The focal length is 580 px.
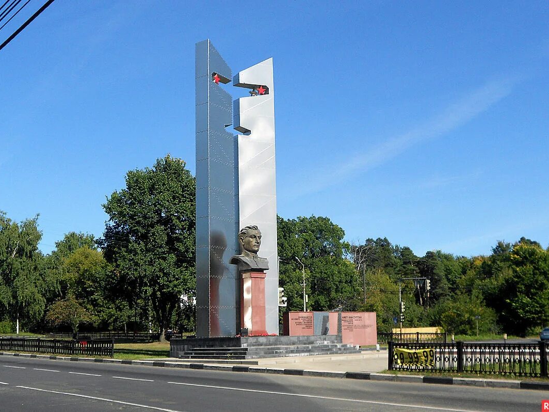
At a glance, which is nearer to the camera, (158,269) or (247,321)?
(247,321)

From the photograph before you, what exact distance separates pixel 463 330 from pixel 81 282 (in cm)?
4989

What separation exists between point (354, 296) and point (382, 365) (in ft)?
159

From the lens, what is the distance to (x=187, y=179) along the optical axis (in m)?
52.2

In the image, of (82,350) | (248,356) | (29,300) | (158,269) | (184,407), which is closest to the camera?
(184,407)

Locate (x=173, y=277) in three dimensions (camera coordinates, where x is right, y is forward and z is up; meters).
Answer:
(-8.36, 48.07, -5.92)

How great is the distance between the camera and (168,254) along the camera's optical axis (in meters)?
48.6

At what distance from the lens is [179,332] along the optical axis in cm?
6488

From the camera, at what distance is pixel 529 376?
16.1m

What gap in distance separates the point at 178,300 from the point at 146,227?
8016mm

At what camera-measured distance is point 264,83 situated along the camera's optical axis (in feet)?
117

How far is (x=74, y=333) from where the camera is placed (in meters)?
58.4

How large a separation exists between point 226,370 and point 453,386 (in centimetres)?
1055

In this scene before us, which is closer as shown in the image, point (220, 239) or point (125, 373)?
point (125, 373)

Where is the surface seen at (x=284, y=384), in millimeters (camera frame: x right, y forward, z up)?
(289, 17560, -5408)

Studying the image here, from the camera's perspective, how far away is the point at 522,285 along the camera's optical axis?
68475 millimetres

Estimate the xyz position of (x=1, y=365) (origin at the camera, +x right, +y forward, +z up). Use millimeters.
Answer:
(-12724, 27165, -7428)

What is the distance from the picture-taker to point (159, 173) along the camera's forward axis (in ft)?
169

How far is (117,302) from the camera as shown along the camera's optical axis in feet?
178

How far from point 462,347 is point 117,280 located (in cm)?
3953

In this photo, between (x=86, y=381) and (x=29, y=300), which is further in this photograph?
(x=29, y=300)

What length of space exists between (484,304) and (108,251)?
43.3 meters

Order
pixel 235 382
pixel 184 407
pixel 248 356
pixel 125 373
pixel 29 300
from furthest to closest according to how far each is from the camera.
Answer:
pixel 29 300 → pixel 248 356 → pixel 125 373 → pixel 235 382 → pixel 184 407
